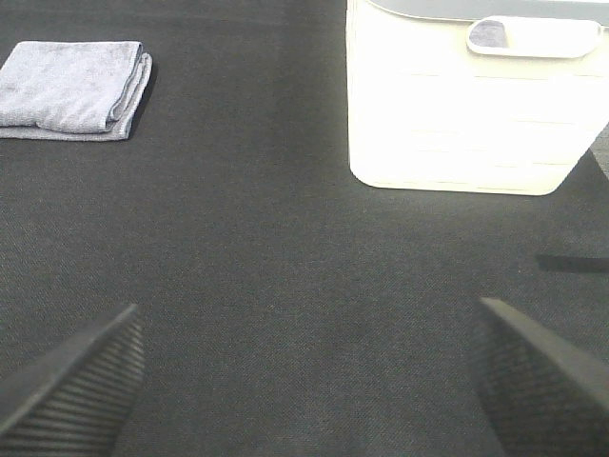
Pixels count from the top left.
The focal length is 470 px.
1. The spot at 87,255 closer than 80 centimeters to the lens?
yes
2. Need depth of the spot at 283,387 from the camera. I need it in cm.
35.3 centimeters
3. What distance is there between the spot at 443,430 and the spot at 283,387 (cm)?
11.7 centimeters
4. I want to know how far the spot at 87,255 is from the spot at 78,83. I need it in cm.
23.6 centimeters
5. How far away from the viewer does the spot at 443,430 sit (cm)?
33.7 centimeters
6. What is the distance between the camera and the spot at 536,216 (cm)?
46.5 centimeters
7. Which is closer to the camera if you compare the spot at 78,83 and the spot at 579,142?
the spot at 579,142
